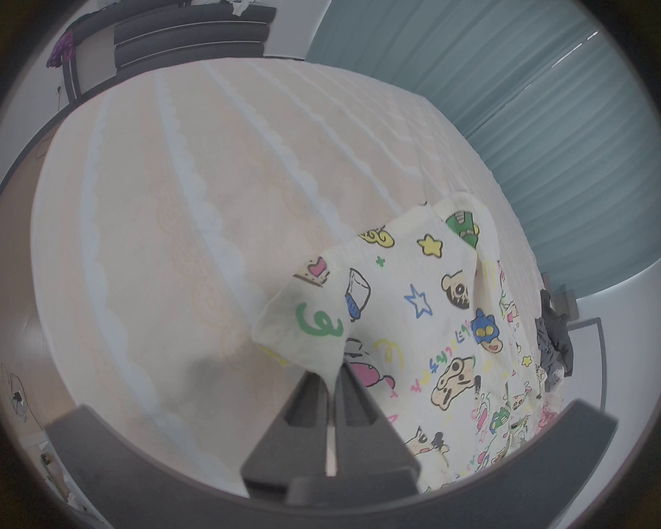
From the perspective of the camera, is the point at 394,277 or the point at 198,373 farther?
the point at 394,277

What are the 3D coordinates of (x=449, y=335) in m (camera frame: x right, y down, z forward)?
(0.096, 0.057, 0.122)

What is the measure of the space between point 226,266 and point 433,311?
0.15 m

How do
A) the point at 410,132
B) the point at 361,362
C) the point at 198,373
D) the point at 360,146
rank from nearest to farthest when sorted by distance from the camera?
the point at 198,373, the point at 361,362, the point at 360,146, the point at 410,132

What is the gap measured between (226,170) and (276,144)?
0.177ft

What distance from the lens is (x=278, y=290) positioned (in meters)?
0.10

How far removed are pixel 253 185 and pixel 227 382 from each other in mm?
122

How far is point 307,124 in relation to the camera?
162 millimetres

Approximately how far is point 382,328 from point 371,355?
0.75 inches

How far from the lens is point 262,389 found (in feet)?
0.25

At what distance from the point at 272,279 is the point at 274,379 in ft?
0.18

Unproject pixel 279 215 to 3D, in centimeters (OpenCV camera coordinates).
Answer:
(-3.4, -3.3, 11.4)

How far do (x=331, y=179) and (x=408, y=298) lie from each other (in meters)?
0.12

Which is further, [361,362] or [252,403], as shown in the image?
[361,362]

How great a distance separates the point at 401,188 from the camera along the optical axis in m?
0.18

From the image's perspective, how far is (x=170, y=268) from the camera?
77 millimetres

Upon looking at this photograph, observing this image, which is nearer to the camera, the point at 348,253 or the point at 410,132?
the point at 348,253

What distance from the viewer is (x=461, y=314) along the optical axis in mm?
133

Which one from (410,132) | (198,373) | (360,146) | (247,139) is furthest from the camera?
(410,132)

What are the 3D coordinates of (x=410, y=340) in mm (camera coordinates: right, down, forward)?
(56, 54, 113)

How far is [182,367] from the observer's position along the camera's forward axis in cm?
6.5

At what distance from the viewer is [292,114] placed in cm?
15.9

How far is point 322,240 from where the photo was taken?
12.1 cm
